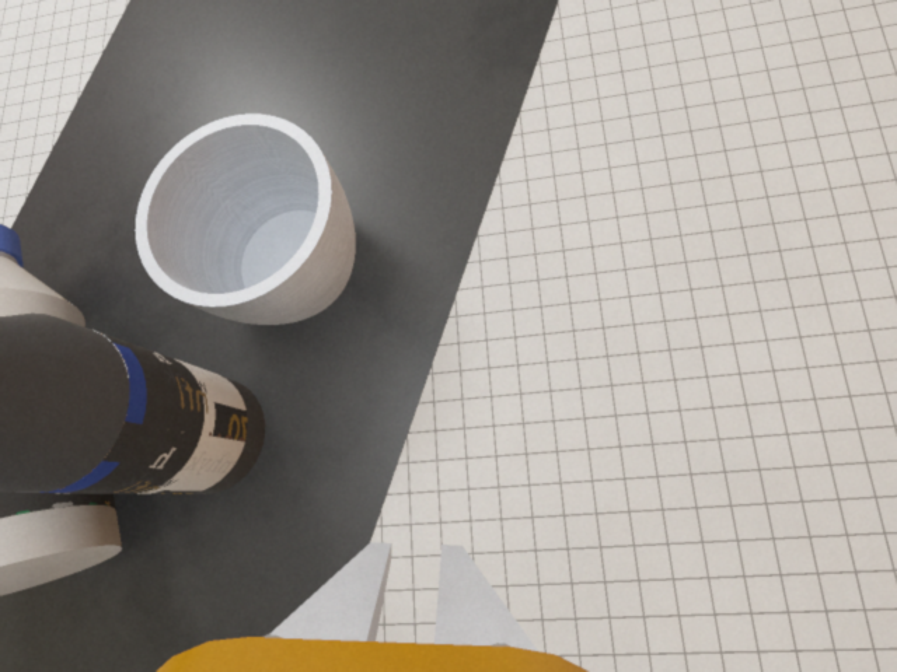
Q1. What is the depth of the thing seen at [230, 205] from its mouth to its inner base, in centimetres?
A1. 5.2

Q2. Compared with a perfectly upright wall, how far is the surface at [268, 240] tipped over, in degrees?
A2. 90

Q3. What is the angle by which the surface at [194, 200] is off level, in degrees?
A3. 84

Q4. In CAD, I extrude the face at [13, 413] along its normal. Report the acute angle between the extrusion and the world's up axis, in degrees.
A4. 67

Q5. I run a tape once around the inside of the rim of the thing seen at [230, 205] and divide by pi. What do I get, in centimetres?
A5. 6.8

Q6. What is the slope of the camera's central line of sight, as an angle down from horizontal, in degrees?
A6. 72

